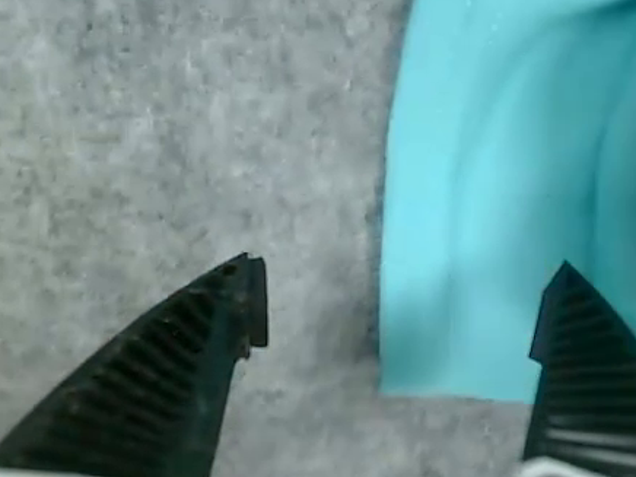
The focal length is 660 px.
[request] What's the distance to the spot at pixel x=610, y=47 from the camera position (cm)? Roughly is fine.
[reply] 13 centimeters.
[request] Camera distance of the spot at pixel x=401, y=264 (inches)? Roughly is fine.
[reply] It's roughly 6 inches from the lens.
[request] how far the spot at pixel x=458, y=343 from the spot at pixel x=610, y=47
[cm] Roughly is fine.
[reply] 7 centimeters or so.
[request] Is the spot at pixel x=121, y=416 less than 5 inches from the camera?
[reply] Yes
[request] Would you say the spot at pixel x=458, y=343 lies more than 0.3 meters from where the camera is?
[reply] No
